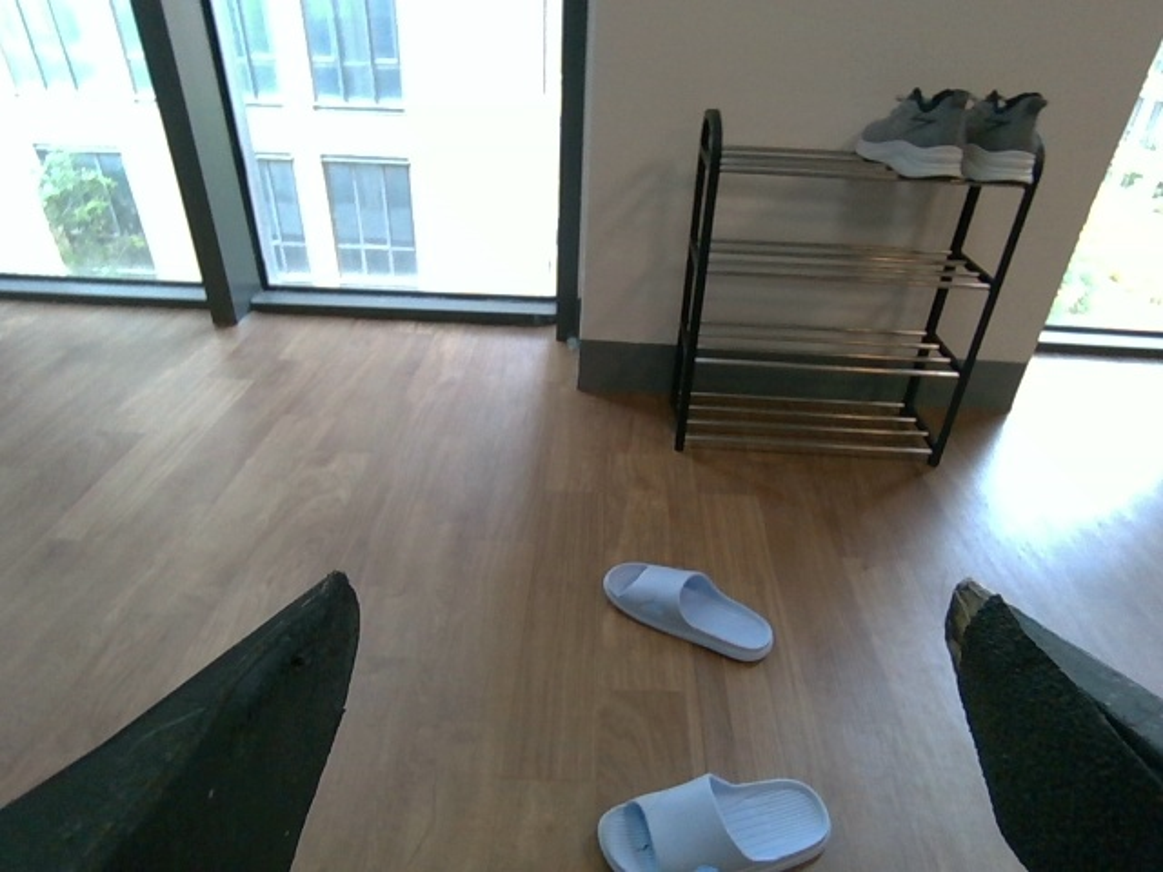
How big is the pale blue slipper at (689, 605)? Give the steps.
Real size: about 20.4 cm
Edges: (608, 574), (773, 637)
Apparent size = sqrt((773 - 608)^2 + (637 - 574)^2) = 177 px
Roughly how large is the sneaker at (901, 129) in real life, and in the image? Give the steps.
Real size: about 13.6 cm
Edges: (867, 126), (963, 136)
Apparent size = sqrt((963 - 867)^2 + (136 - 126)^2) = 97 px
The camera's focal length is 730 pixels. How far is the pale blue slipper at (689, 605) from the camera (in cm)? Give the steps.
Depth = focal length * real size / apparent size = 730 * 20.4 / 177 = 84.1 cm
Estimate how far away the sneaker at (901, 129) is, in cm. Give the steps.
Depth = focal length * real size / apparent size = 730 * 13.6 / 97 = 102.4 cm
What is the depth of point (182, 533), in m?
1.00
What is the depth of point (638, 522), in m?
1.02
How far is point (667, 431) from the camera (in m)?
1.22
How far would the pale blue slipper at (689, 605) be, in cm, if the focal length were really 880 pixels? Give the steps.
Depth = focal length * real size / apparent size = 880 * 20.4 / 177 = 101.4 cm
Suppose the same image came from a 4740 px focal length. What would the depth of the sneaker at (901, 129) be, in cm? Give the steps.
Depth = focal length * real size / apparent size = 4740 * 13.6 / 97 = 664.6 cm
